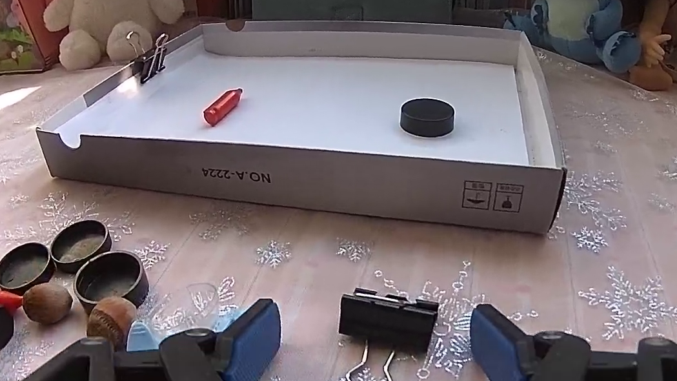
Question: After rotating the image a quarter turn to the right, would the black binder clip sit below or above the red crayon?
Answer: below

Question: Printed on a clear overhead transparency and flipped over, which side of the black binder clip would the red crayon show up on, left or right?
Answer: right

